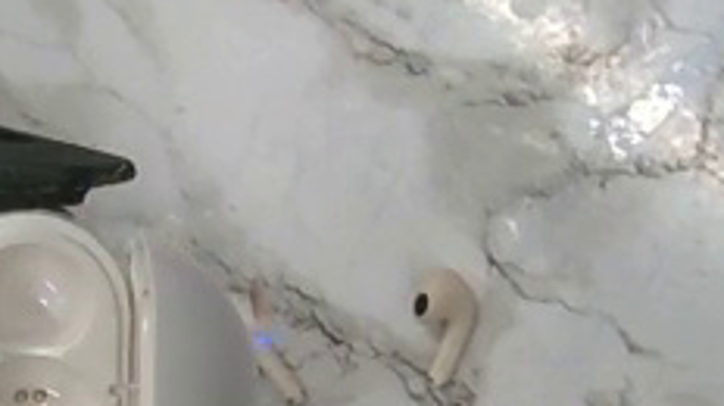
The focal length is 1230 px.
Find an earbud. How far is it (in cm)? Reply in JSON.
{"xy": [444, 304], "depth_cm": 32.6}
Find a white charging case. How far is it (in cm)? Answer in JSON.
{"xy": [92, 366], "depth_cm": 15.0}
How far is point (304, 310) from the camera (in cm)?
35.6
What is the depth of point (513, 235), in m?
0.33
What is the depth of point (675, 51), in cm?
31.8
